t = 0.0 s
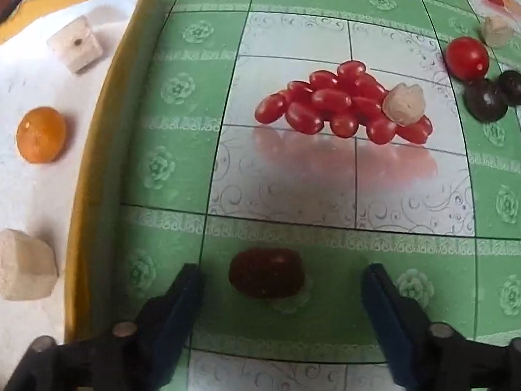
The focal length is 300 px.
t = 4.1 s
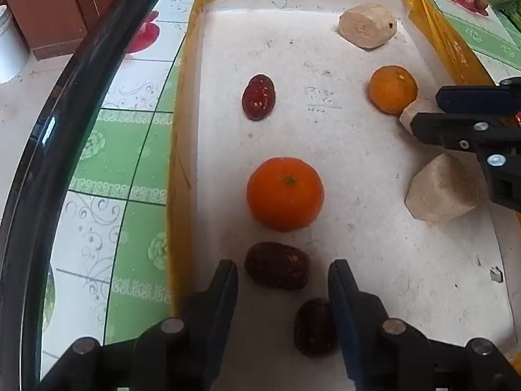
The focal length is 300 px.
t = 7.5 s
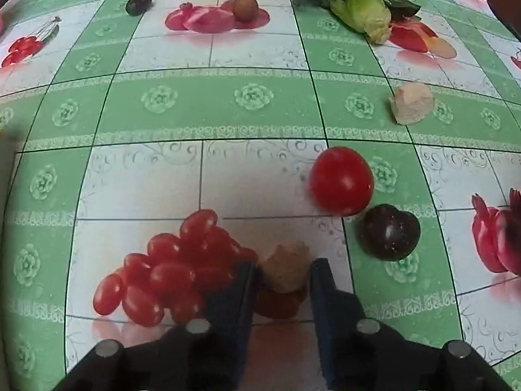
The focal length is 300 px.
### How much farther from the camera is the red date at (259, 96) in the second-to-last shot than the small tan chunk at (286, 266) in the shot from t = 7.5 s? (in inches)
1.9

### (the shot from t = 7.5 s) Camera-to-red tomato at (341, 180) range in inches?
5.1

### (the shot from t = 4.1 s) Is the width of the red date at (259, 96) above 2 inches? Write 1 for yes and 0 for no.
0

